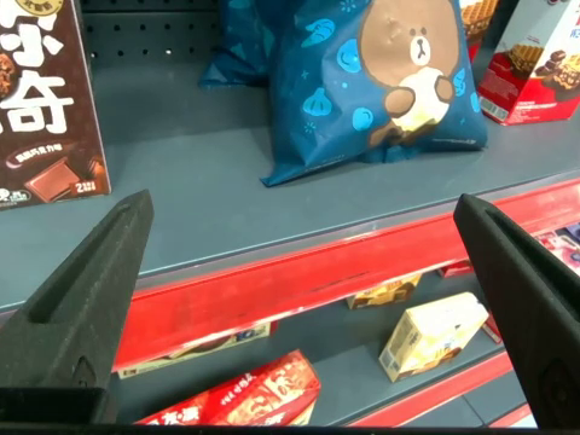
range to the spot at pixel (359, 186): 28.6 cm
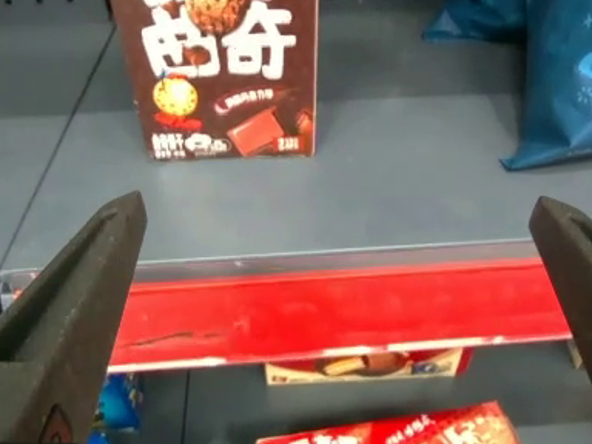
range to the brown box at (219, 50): 23.2 cm
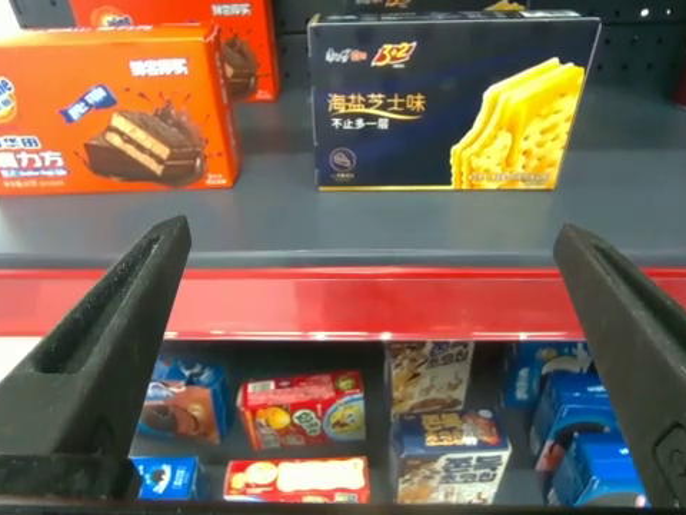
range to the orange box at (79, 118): 28.7 cm
